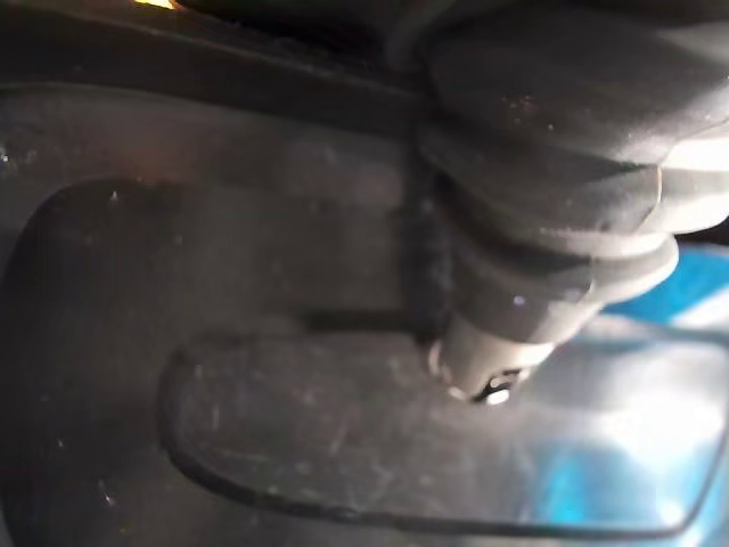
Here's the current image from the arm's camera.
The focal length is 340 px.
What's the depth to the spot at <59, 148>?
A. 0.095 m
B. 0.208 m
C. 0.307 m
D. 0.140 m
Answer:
A
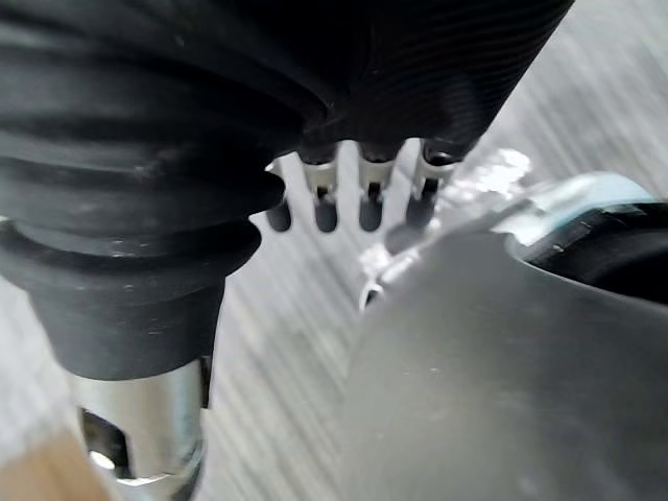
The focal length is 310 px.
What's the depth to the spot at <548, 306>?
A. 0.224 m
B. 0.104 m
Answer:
B
